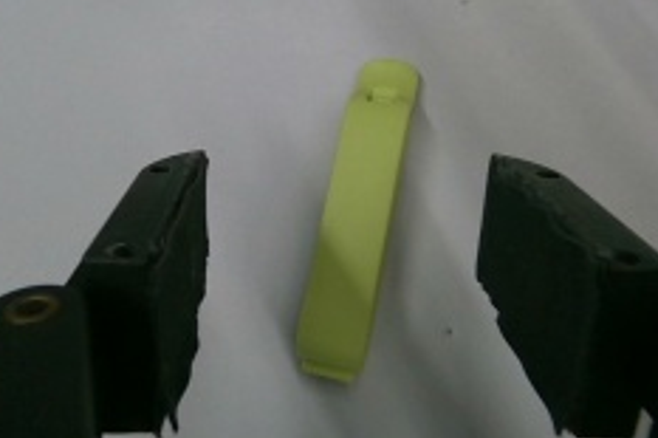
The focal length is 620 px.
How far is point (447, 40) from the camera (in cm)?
14.2
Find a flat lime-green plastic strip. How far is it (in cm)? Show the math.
Pixel: (360, 224)
Opposite edges: (324, 376), (388, 60)
Apparent span = √((388 - 324)² + (376 - 60)²) = 322 px
Actual span ≈ 6.9 cm
Distance = focal length × actual span / apparent span = 620 × 6.9 / 322 = 13.3 cm
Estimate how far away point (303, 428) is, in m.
0.12
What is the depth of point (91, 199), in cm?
14.4
